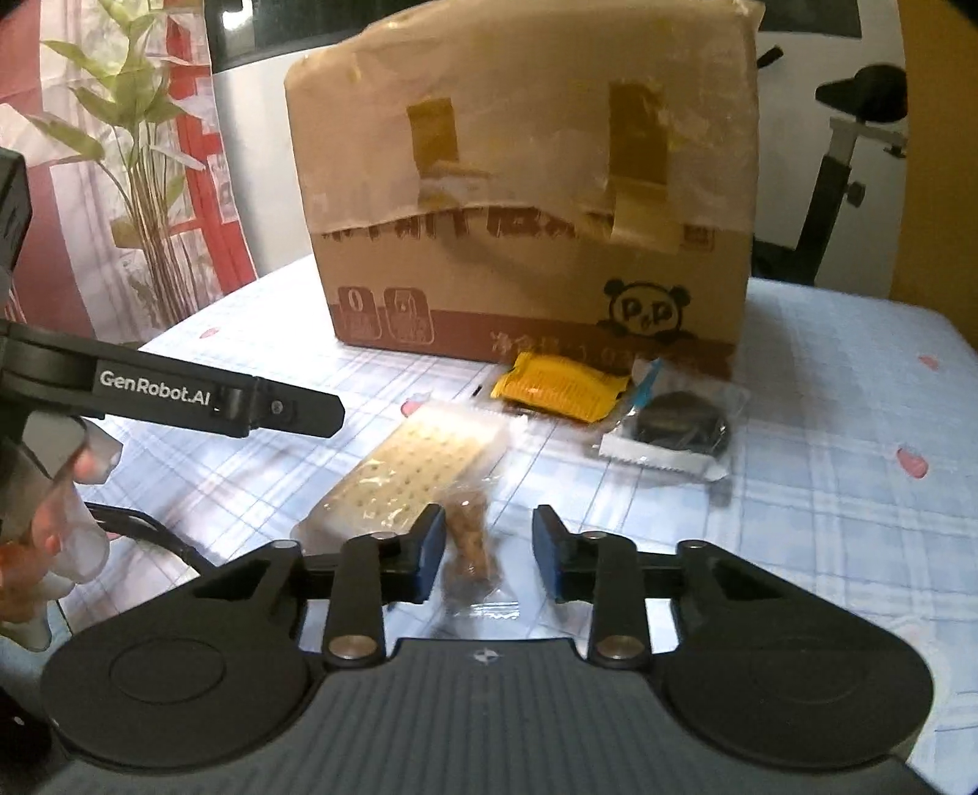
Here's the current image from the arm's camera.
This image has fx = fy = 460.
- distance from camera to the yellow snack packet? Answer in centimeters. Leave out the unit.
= 24
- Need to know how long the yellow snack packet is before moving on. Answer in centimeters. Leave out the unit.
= 6
